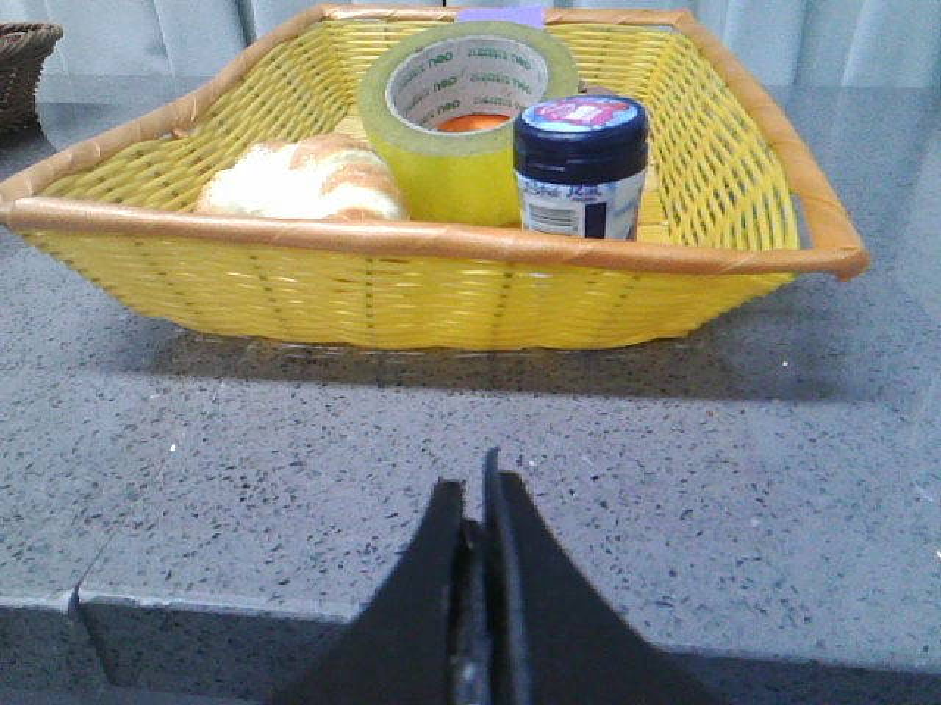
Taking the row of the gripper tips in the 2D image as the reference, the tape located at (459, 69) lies above it.
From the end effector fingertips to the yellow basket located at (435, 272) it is 12.7 cm.
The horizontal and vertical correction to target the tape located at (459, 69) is 0.9 cm left and 6.8 cm up.
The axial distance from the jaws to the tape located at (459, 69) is 32.6 cm.
